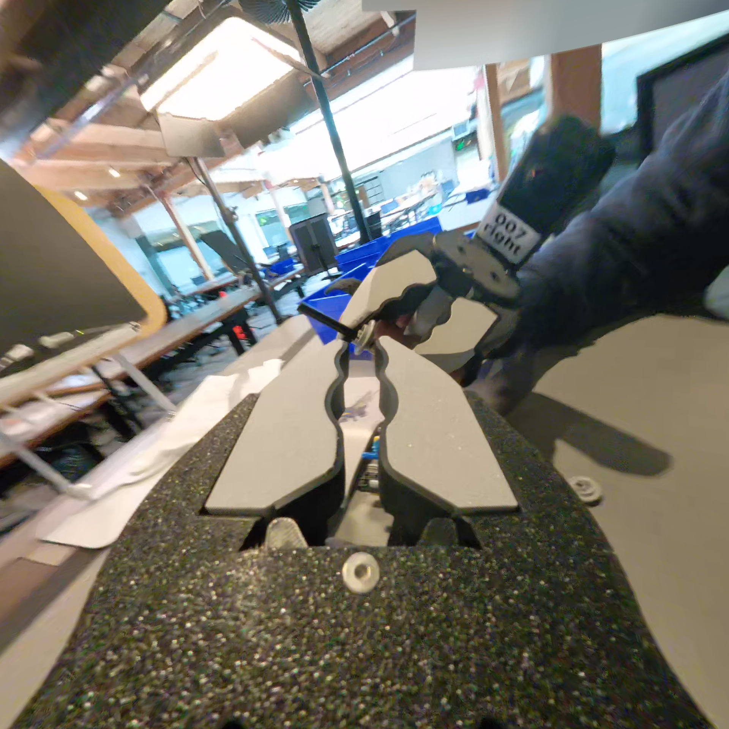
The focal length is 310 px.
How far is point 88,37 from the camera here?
2.011 meters

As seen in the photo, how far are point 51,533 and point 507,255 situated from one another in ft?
1.751

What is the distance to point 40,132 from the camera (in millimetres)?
3887

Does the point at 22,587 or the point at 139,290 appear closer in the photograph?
the point at 22,587

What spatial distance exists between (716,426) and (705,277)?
202 millimetres

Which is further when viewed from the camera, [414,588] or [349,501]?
[349,501]

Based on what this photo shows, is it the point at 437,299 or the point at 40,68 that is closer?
the point at 437,299

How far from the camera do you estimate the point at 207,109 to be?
0.685 m

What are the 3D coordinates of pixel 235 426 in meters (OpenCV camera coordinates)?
(-0.035, 0.017, 0.083)

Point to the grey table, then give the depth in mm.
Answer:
[650,394], 248 mm

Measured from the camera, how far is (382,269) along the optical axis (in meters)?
0.179

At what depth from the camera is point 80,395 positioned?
4.870 ft

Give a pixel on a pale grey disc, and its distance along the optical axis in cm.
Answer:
(365, 338), 14.5 cm

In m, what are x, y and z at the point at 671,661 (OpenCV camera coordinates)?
(0.128, 0.124, 0.127)

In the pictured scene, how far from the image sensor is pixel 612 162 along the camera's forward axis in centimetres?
15.7

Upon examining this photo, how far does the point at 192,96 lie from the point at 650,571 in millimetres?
915

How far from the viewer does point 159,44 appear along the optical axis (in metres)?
3.321

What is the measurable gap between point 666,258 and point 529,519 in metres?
0.388

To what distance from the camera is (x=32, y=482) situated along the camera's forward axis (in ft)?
8.073

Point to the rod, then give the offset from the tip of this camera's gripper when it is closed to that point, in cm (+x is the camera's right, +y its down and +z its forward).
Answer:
[324,319], offset (-1.8, -1.2, 0.0)
